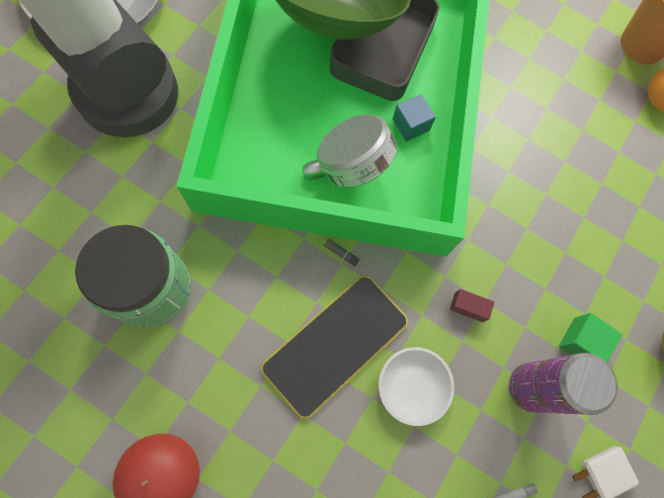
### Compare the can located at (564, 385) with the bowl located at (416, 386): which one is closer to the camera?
Pretty sure it's the can.

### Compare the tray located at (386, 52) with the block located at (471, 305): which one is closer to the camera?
Pretty sure it's the block.

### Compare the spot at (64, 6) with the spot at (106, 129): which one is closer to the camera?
Pretty sure it's the spot at (64, 6).

